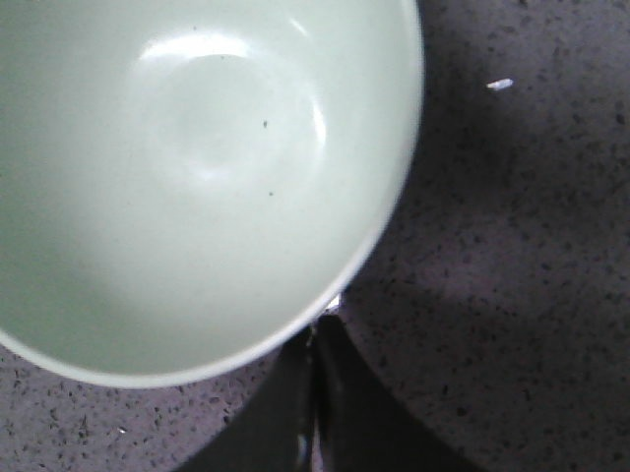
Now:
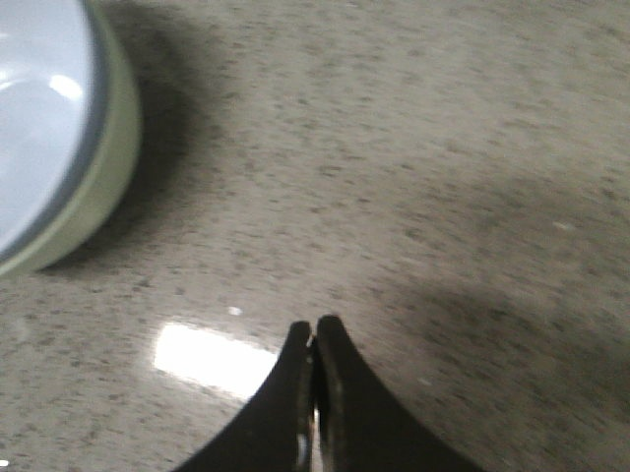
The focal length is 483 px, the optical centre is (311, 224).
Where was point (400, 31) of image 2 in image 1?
out of view
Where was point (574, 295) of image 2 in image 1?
out of view
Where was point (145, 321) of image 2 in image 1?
hidden
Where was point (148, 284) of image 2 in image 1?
hidden
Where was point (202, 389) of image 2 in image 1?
out of view
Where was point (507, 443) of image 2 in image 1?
out of view
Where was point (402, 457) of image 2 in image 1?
on the gripper
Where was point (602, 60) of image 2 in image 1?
out of view
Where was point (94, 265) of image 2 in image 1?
hidden
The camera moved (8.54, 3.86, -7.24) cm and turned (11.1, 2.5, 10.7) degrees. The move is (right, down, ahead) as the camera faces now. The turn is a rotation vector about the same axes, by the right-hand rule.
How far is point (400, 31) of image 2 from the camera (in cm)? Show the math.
Match in image 1: out of view, so can't triangulate
Depth: about 21.8 cm
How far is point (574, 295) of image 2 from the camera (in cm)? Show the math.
Match in image 1: out of view, so can't triangulate
Depth: about 18.6 cm
